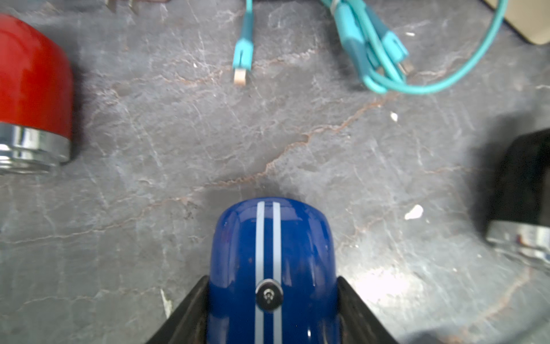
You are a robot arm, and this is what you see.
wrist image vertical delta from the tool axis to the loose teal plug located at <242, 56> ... Up by 0.095 m
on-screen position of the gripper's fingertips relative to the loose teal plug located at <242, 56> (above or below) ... Below
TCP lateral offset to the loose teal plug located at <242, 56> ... Left by 0.018 m
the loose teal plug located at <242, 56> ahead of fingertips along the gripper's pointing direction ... 0.070 m
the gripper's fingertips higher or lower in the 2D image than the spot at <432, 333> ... Higher
